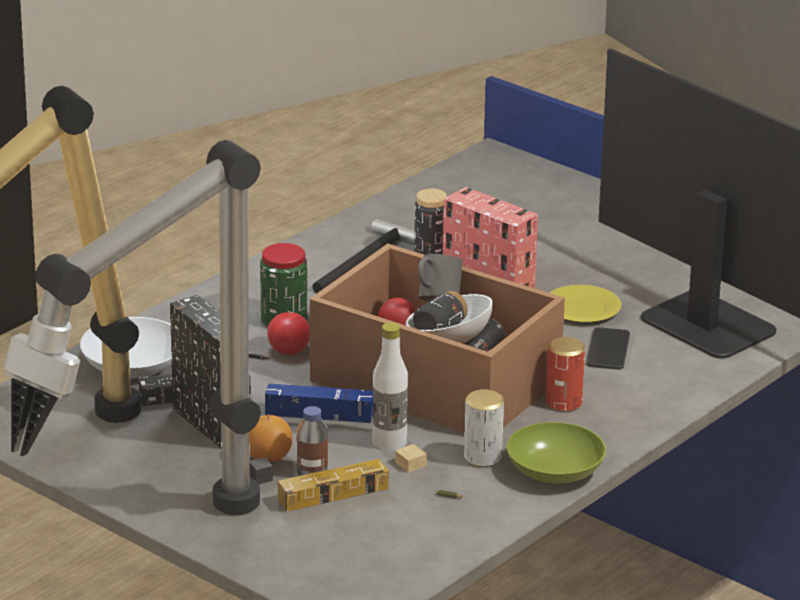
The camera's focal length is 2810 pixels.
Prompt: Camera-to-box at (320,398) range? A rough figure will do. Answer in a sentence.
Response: The box at (320,398) sits about 5.0 metres away.

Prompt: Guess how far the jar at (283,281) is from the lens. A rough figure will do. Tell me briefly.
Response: Close to 5.2 metres.

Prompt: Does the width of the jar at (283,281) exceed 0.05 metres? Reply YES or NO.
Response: YES

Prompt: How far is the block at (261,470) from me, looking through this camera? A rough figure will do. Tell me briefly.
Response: About 4.8 metres from the camera.

